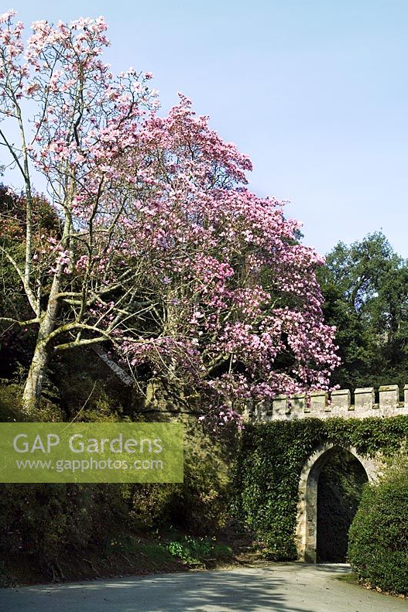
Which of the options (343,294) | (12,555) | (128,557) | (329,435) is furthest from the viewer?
(343,294)

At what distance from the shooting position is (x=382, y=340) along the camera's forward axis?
36676 millimetres

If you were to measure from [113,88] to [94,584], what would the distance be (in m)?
9.18

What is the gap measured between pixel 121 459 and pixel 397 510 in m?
6.01

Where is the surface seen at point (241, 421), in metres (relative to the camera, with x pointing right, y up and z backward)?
(1.04, -3.22, -19.47)

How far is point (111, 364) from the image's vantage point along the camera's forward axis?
61.7 ft

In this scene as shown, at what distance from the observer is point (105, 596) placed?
10.5 metres

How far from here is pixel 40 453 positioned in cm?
1257

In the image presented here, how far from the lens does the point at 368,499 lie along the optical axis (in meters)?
14.3

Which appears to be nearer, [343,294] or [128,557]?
[128,557]

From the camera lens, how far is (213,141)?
20.7m

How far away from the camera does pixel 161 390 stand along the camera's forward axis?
19.5 m

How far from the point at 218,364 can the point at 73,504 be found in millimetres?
7626

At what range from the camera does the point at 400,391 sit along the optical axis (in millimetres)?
29629

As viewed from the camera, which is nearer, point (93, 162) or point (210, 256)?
point (93, 162)

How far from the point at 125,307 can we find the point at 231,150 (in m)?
8.06

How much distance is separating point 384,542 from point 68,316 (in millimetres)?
9129

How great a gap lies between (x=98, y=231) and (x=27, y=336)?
156 inches

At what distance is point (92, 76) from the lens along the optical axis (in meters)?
14.0

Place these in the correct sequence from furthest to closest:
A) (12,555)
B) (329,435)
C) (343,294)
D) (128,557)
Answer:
1. (343,294)
2. (329,435)
3. (128,557)
4. (12,555)

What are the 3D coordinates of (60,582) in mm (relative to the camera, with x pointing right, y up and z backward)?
(-2457, -4754, -11945)

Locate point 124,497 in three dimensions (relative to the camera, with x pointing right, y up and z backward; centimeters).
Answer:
(-174, -417, -1519)

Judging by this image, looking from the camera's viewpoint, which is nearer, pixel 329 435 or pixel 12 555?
pixel 12 555
